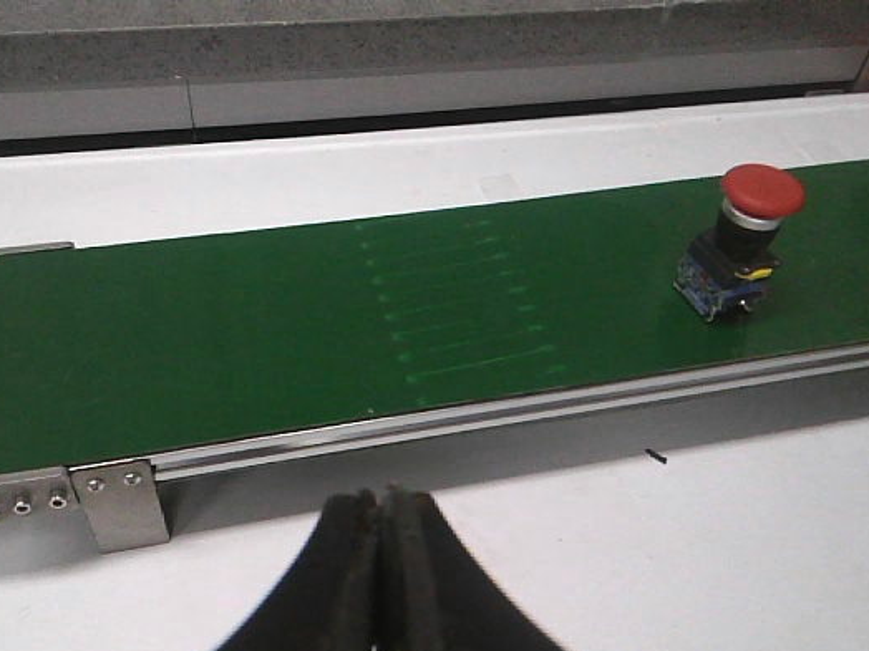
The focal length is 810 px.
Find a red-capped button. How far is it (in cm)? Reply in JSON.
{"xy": [765, 191], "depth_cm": 39.3}
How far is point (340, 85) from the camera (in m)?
0.633
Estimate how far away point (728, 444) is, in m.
0.460
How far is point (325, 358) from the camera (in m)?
0.402
